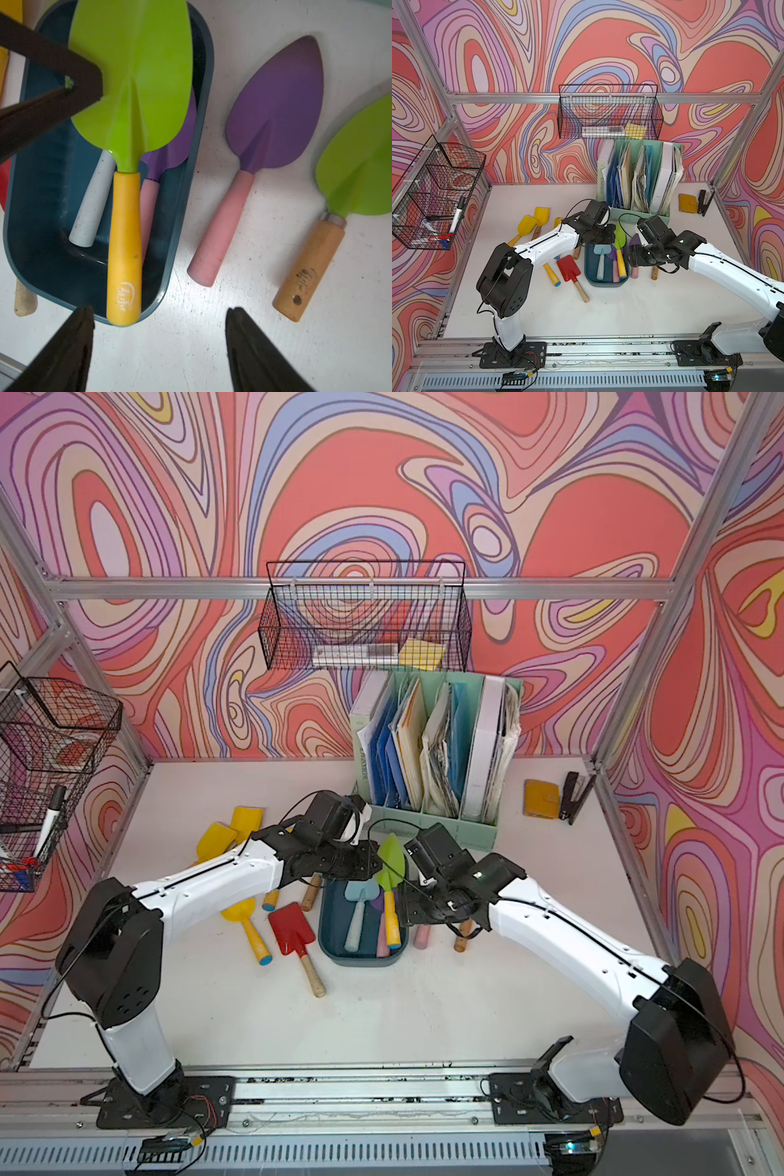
Between the pink-handled shovel at (275, 109) and the green yellow-handled shovel at (132, 84), the closer to the fingers is the green yellow-handled shovel.
In the pointing direction, the distance still to close between the jaws and the wooden-handled shovel at (380, 152) is 11.7 cm.
Depth-wise, along the approach, the storage box at (36, 217) lies in front of the fingers by 13.8 cm.
Relative to the end effector, the storage box at (36, 217) falls on the left.
With respect to the gripper tips, the lateral displacement of the wooden-handled shovel at (380, 152) is 17.9 cm right.
Looking through the wrist camera, the vertical separation between the gripper's forward line and the wooden-handled shovel at (380, 152) is 3.6 cm up.
